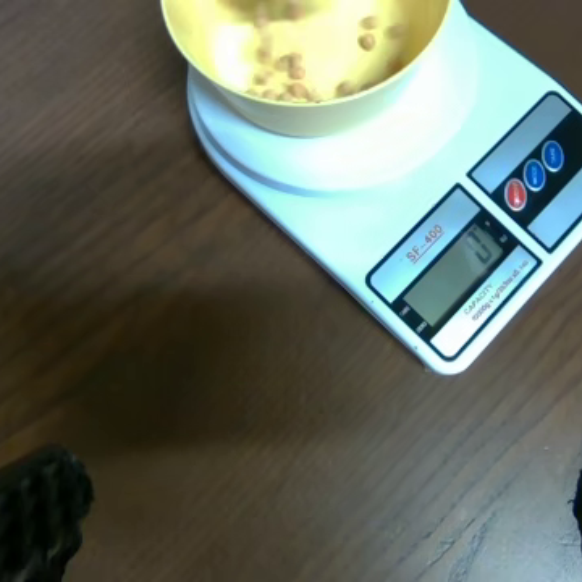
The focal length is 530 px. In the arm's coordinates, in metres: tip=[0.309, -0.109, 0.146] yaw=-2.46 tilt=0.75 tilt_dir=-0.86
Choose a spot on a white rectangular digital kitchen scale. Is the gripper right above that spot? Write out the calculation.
White rectangular digital kitchen scale: pixel (356, 193)
Going straight down, the gripper lands at: (340, 461)
Error right in the picture ≈ 0.007 m
Error up in the picture ≈ 0.119 m
Picture right, in the arm's axes = (cos(yaw), sin(yaw)) = (cos(-2.46), sin(-2.46)) = (-0.777, -0.630)
Picture up, in the arm's axes = (-sin(yaw), cos(yaw)) = (0.630, -0.777)
Move = error right × picture right + error up × picture up = 0.007 × (-0.777, -0.630) + 0.119 × (0.630, -0.777) = (0.070, -0.097) m
Goal = tip + move = (0.309, -0.109) + (0.070, -0.097) = (0.379, -0.206) m
Distance to move = √(0.070² + (-0.097)²) = 0.120 m
Lined up (within 0.02 m)? 0.120 ≥ 0.02, so no
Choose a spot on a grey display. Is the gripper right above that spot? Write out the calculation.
Grey display: pixel (471, 270)
Going straight down, the gripper lands at: (340, 461)
Error right in the picture ≈ 0.061 m
Error up in the picture ≈ 0.086 m
Picture right, in the arm's axes = (cos(yaw), sin(yaw)) = (cos(-2.46), sin(-2.46)) = (-0.777, -0.630)
Picture up, in the arm's axes = (-sin(yaw), cos(yaw)) = (0.630, -0.777)
Move = error right × picture right + error up × picture up = 0.061 × (-0.777, -0.630) + 0.086 × (0.630, -0.777) = (0.007, -0.105) m
Goal = tip + move = (0.309, -0.109) + (0.007, -0.105) = (0.316, -0.214) m
Distance to move = √(0.007² + (-0.105)²) = 0.105 m
Lined up (within 0.02 m)? 0.105 ≥ 0.02, so no
